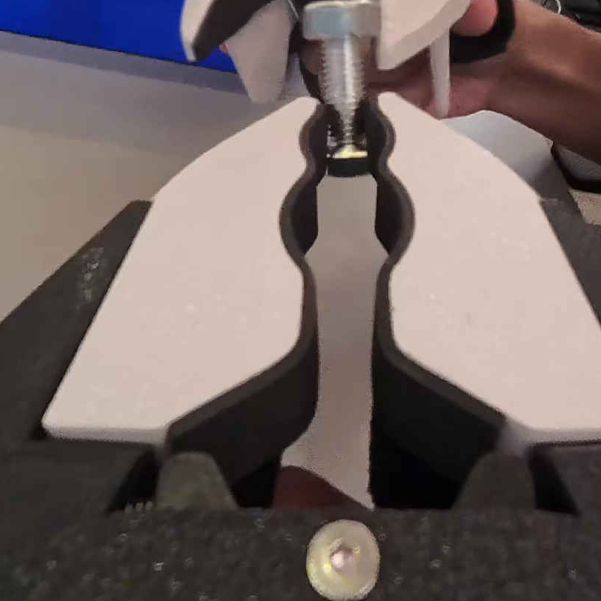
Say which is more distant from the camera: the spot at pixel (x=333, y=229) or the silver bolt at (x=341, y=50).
The spot at pixel (x=333, y=229)
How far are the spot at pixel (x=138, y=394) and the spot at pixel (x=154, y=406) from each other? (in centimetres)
Around 0.3 cm
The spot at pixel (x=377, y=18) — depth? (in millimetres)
Around 119 mm
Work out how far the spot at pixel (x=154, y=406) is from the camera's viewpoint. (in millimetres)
Around 72 mm
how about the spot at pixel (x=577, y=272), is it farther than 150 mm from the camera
No
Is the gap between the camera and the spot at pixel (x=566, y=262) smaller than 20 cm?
Yes
